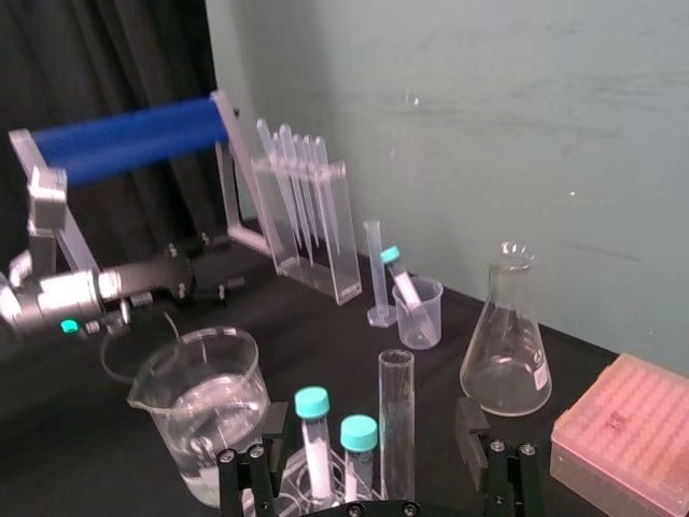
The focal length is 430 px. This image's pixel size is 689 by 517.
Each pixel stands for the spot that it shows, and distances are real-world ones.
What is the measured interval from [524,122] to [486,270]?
314 mm

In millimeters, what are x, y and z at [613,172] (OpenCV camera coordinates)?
(390, -136, 620)

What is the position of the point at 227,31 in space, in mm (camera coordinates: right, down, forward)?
(-371, -717, 1292)

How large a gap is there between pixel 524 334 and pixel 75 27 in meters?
1.162

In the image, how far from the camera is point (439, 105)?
2.649ft

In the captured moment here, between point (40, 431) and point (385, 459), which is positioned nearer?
point (385, 459)

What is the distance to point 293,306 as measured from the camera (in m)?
0.614

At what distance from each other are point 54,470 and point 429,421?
1.208ft

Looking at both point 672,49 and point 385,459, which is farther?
point 672,49

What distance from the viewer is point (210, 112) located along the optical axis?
68.2cm

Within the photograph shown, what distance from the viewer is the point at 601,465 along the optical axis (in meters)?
0.292

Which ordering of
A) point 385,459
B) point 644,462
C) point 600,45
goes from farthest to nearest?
1. point 600,45
2. point 644,462
3. point 385,459

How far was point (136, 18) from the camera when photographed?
843 mm

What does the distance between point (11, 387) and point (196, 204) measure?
57.9 centimetres

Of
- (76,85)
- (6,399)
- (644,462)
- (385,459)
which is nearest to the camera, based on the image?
(385,459)

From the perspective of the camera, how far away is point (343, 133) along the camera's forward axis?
1061 millimetres

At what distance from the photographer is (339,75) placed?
990 mm

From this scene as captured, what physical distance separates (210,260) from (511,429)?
597mm

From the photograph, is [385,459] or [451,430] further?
[451,430]

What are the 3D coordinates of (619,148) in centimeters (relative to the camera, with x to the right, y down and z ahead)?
(38.7, -16.7, 59.9)

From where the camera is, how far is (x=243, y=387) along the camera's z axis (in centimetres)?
31.6

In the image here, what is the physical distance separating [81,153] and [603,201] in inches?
30.00

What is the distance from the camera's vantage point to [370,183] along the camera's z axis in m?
1.062
